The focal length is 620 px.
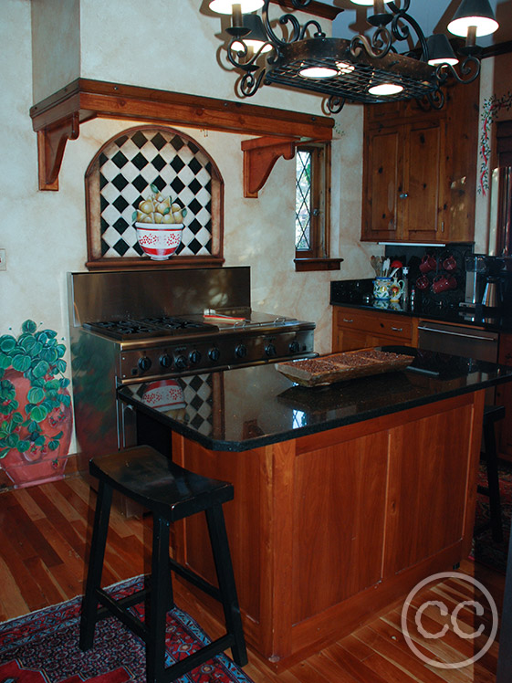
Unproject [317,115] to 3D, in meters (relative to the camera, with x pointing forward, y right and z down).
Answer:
(3.38, 0.33, -1.23)

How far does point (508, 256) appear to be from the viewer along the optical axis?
3.97 meters

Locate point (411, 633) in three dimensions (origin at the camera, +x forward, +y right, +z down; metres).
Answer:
(2.22, 0.55, 1.04)

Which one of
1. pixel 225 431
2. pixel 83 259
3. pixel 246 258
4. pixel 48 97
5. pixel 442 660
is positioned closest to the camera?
pixel 225 431

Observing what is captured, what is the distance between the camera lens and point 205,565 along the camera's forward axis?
2.31 meters

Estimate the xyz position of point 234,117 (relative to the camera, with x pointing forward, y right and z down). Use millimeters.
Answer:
(3049, -108, -1102)

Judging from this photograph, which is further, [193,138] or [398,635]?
[193,138]

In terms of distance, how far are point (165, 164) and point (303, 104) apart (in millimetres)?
908

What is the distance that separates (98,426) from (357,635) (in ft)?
5.76

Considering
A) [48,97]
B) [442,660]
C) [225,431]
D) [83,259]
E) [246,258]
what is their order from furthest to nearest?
[246,258]
[83,259]
[48,97]
[442,660]
[225,431]

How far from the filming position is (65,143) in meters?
3.05

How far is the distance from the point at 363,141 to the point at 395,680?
3.79m

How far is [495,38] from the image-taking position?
12.4ft

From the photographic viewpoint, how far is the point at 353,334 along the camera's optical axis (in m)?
4.64

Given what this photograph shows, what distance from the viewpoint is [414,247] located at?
4785mm

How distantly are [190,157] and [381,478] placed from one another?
244 cm

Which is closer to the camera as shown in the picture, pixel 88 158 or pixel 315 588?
pixel 315 588

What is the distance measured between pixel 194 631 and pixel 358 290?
3.21 m

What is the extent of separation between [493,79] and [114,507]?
3.45 m

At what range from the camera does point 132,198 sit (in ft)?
11.9

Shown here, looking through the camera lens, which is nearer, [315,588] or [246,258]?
[315,588]

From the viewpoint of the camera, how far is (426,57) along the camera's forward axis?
210 cm

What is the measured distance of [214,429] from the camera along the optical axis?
69.8 inches
